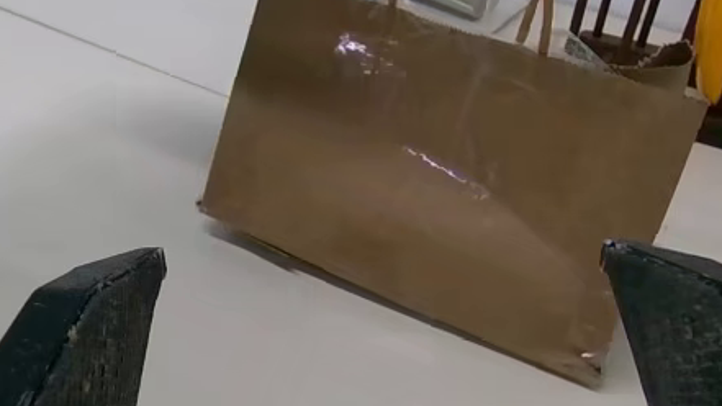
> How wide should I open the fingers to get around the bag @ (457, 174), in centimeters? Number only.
12.1
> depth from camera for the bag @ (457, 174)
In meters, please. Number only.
0.275
